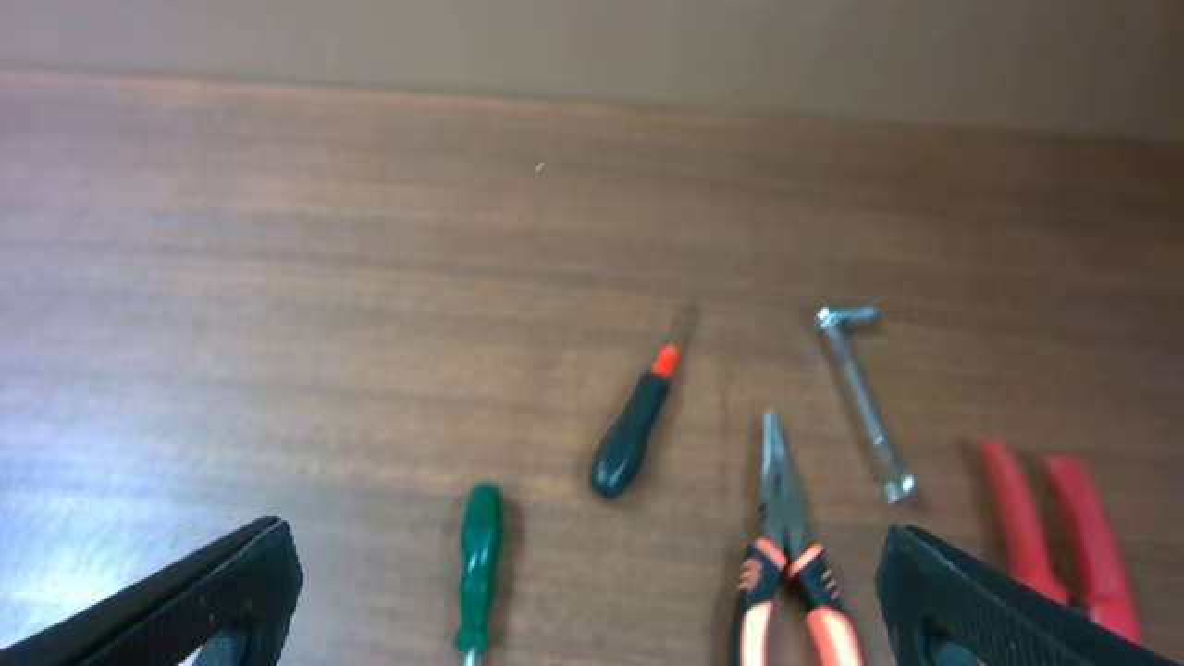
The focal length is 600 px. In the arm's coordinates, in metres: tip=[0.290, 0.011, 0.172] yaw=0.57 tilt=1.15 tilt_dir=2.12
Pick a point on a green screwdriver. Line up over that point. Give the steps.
Green screwdriver: at (483, 554)
Where the gripper would land: below the picture
Error right in the picture ≈ -0.036 m
Error up in the picture ≈ 0.064 m
Picture right, in the arm's axes = (cos(yaw), sin(yaw)) = (cos(0.57), sin(0.57)) = (0.842, 0.540)
Picture up, in the arm's axes = (-sin(yaw), cos(yaw)) = (-0.540, 0.842)
Move = error right · picture right + error up · picture up = -0.036 · (0.842, 0.540) + 0.064 · (-0.540, 0.842) = (-0.065, 0.034) m
Goal = tip + move = (0.290, 0.011) + (-0.065, 0.034) = (0.225, 0.045) m
Length of the move = √((-0.065)² + 0.034²) = 0.073 m
Lined up before the move (within 0.02 m)? 0.073 ≥ 0.02, so no
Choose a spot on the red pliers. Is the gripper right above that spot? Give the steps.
Red pliers: at (1096, 539)
Where the gripper would land: below the picture
Error right in the picture ≈ 0.247 m
Error up in the picture ≈ 0.078 m
Picture right, in the arm's axes = (cos(yaw), sin(yaw)) = (cos(0.57), sin(0.57)) = (0.842, 0.540)
Picture up, in the arm's axes = (-sin(yaw), cos(yaw)) = (-0.540, 0.842)
Move = error right · picture right + error up · picture up = 0.247 · (0.842, 0.540) + 0.078 · (-0.540, 0.842) = (0.166, 0.199) m
Goal = tip + move = (0.290, 0.011) + (0.166, 0.199) = (0.456, 0.210) m
Length of the move = √(0.166² + 0.199²) = 0.259 m
Lined up (within 0.02 m)? 0.259 ≥ 0.02, so no
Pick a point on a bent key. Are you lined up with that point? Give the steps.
Bent key: at (864, 400)
Where the gripper would land: below the picture
Error right in the picture ≈ 0.163 m
Error up in the picture ≈ 0.157 m
Picture right, in the arm's axes = (cos(yaw), sin(yaw)) = (cos(0.57), sin(0.57)) = (0.842, 0.540)
Picture up, in the arm's axes = (-sin(yaw), cos(yaw)) = (-0.540, 0.842)
Move = error right · picture right + error up · picture up = 0.163 · (0.842, 0.540) + 0.157 · (-0.540, 0.842) = (0.052, 0.220) m
Goal = tip + move = (0.290, 0.011) + (0.052, 0.220) = (0.342, 0.231) m
Length of the move = √(0.052² + 0.220²) = 0.226 m
Lined up (within 0.02 m)? 0.226 ≥ 0.02, so no
